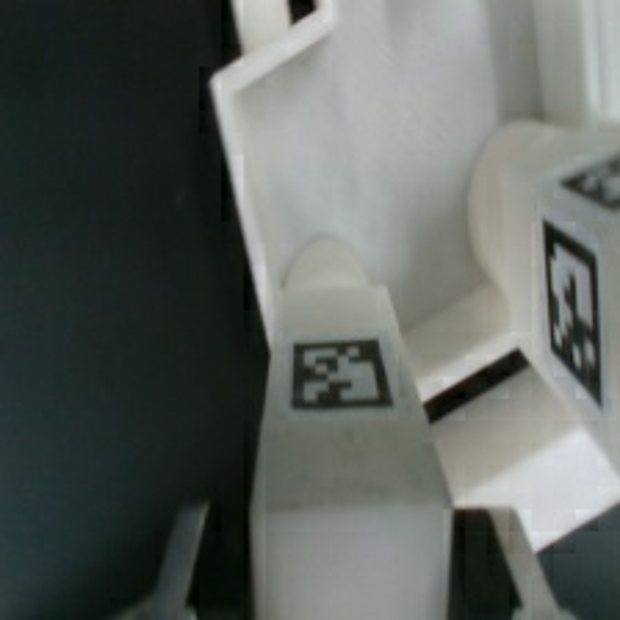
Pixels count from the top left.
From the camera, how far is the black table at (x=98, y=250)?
Along the camera's viewing axis, the black table at (x=98, y=250) is 15.1 centimetres out.
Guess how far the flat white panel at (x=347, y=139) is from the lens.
The camera sees the flat white panel at (x=347, y=139) at a depth of 14.5 centimetres.
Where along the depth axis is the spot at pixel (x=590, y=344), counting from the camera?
Along the camera's viewing axis, the spot at pixel (x=590, y=344) is 9.1 centimetres out.
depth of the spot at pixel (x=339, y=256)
In camera coordinates, the spot at pixel (x=339, y=256) has a depth of 14.5 centimetres.
